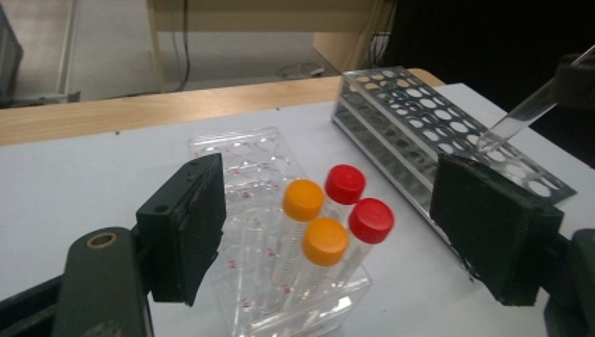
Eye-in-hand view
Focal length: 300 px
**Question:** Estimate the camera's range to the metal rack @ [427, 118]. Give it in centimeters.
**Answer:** 33

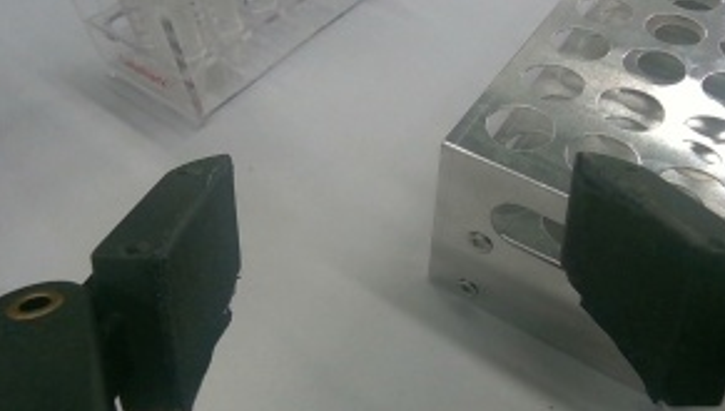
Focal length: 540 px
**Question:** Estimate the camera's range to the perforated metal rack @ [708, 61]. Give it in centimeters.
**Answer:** 17

